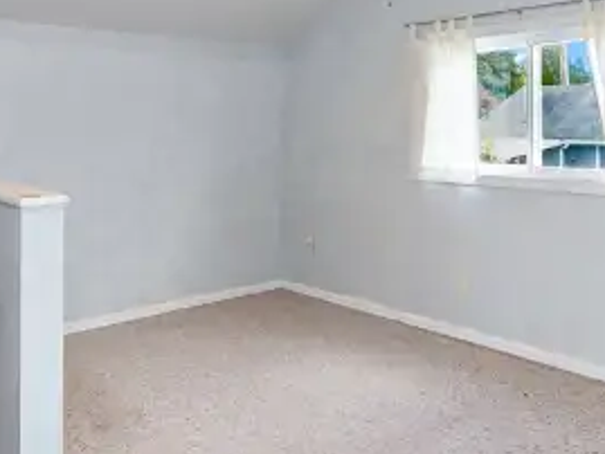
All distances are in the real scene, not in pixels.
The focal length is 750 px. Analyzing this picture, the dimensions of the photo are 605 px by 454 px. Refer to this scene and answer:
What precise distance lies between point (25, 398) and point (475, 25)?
3.00 m

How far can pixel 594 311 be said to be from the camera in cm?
376

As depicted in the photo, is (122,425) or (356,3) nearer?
(122,425)

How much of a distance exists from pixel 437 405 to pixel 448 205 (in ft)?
4.55

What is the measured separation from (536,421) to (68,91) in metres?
3.36

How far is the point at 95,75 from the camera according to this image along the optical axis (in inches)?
192

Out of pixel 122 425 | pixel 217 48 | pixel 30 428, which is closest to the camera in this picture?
pixel 30 428

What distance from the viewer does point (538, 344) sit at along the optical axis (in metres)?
4.06

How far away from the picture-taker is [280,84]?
5.72m

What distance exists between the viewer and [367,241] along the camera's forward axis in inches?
200

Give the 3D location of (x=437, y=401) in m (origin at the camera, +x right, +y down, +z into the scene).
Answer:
(0.64, 0.80, 3.54)

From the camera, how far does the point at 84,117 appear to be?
487 centimetres

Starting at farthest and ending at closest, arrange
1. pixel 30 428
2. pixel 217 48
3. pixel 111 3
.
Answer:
pixel 217 48 → pixel 111 3 → pixel 30 428

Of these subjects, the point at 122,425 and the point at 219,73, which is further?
the point at 219,73

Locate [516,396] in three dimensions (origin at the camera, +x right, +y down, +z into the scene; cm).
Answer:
(101, 79, 355)

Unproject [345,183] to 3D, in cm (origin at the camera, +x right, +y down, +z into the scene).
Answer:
(31, -32, 523)

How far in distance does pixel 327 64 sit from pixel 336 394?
8.35 ft

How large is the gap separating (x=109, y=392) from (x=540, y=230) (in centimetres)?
234

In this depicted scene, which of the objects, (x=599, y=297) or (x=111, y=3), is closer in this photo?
(x=599, y=297)

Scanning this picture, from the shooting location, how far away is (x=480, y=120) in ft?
14.3

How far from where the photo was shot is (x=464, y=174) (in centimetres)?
434

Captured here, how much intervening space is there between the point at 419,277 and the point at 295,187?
138 cm

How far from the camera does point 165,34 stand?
199 inches
